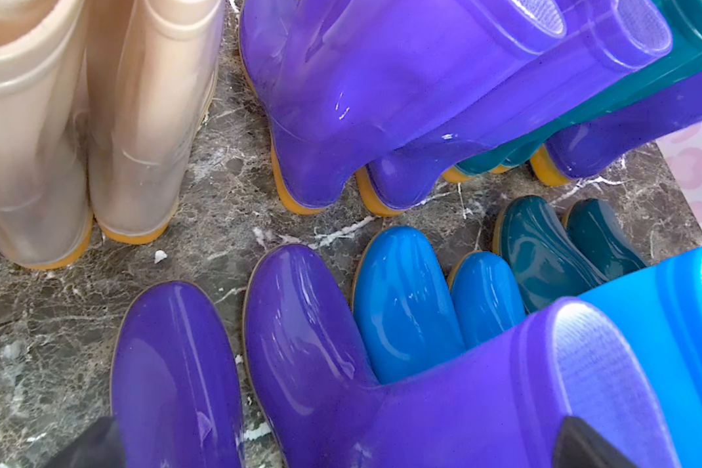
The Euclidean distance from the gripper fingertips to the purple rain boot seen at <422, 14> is 18.8 centimetres.
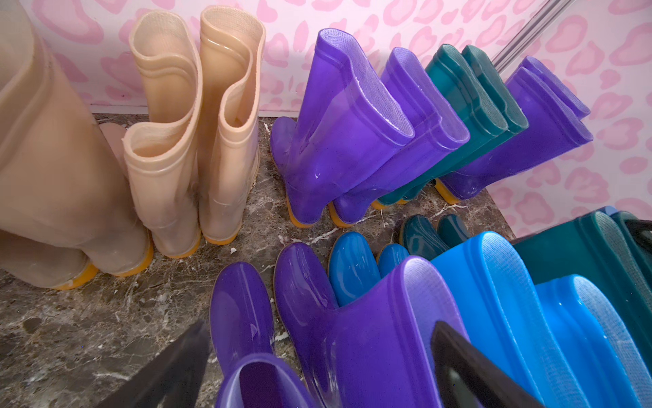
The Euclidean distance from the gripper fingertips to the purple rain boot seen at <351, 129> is 19.7 centimetres.
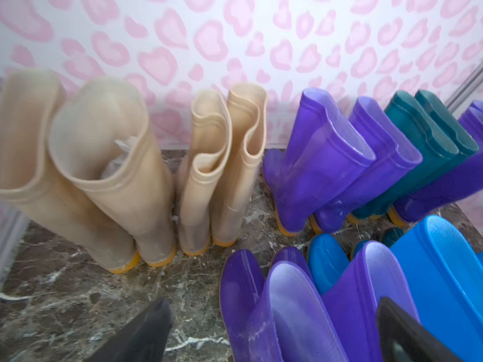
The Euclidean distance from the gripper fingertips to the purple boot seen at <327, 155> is 24.9 centimetres.
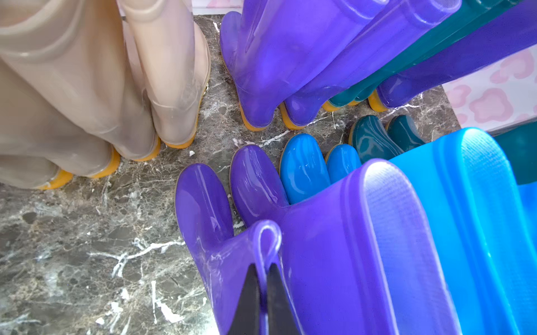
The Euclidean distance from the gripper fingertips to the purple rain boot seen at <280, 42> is 20.7 centimetres.
